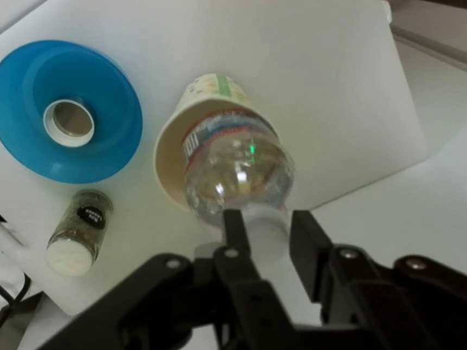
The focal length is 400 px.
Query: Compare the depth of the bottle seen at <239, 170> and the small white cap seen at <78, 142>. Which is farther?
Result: The more distant is the small white cap.
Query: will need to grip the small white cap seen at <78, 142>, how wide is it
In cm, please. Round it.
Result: Somewhere near 4 centimetres.
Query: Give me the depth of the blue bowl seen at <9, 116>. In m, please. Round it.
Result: The blue bowl seen at <9, 116> sits about 0.33 metres away.
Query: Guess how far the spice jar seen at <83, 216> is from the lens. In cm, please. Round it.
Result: Depth: 36 centimetres.
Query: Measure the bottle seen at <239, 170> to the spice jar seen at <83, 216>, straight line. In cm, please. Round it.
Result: Looks like 20 centimetres.
